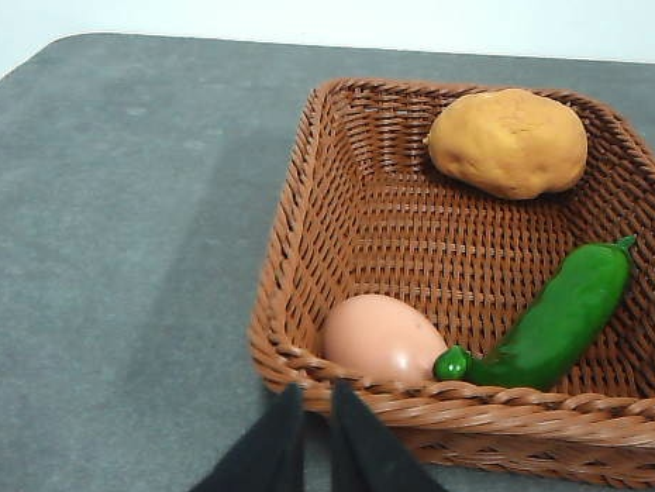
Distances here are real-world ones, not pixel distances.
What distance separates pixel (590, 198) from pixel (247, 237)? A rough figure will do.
The distance is about 204 millimeters.
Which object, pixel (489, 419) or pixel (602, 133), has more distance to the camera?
That's pixel (602, 133).
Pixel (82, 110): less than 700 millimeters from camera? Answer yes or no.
yes
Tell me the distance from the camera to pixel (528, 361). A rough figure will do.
Maybe 250 millimeters.
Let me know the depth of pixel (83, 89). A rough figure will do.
About 565 millimeters.
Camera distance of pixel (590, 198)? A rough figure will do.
Estimated at 381 millimeters.
